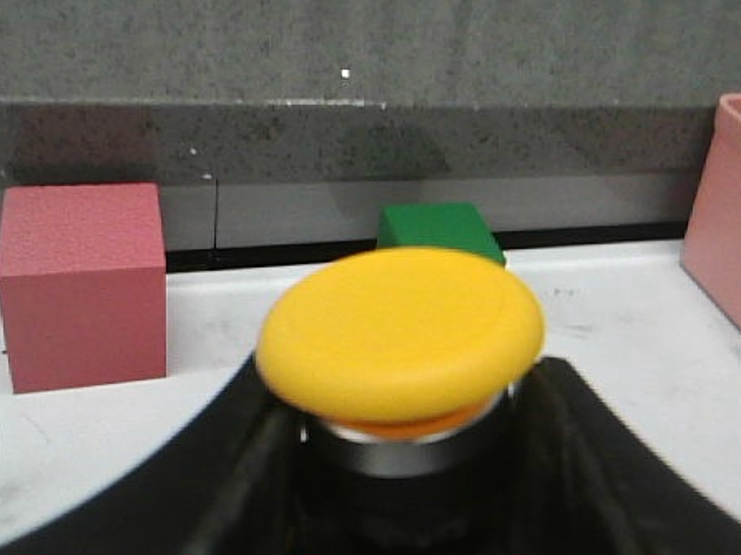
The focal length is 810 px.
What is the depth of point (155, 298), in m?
0.324
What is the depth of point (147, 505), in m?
0.076
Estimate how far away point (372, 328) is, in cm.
10.4
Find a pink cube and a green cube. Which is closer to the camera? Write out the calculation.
Pink cube: at (80, 248), depth: about 31.7 cm
Green cube: at (454, 226), depth: about 39.2 cm
Comparison: 31.7 < 39.2
Closer: pink cube
